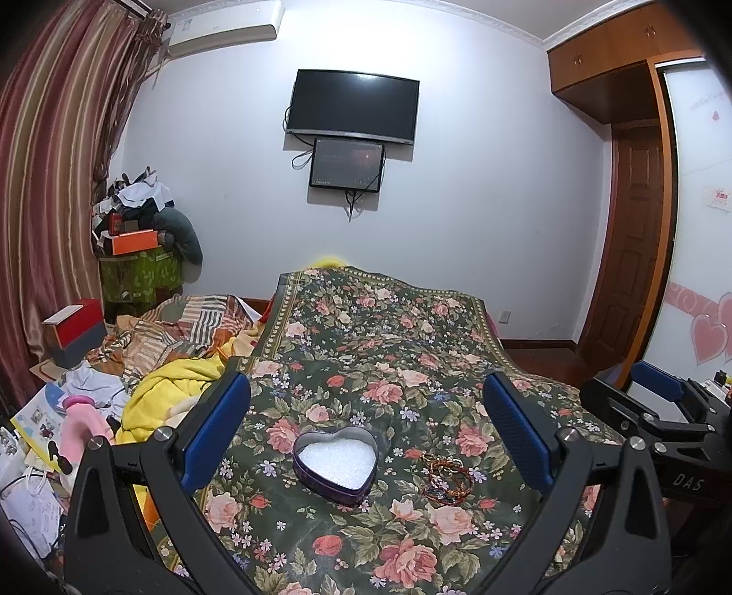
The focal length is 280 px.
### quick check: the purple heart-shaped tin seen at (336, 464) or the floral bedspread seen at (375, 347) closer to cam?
The purple heart-shaped tin

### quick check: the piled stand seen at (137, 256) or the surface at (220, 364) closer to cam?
The surface at (220, 364)

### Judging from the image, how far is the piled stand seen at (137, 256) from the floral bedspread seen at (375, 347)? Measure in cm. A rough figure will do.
139 centimeters

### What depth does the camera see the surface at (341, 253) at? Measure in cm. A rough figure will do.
169 centimeters

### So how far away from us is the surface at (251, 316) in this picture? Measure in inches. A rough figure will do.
42 inches

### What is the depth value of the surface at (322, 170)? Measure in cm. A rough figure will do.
145 centimeters

